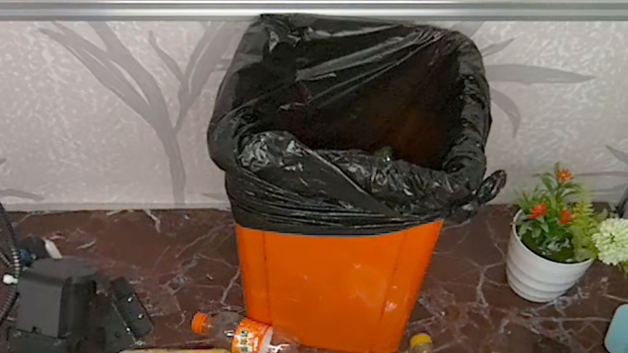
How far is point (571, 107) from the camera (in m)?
1.124
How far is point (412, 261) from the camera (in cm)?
86.5
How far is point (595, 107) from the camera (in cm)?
112.8
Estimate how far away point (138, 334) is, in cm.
73.4
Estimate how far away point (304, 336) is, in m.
1.025
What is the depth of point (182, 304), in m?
1.102
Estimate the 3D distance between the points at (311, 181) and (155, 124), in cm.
47.3
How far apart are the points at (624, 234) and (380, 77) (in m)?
0.396
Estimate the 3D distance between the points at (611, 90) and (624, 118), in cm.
6.9
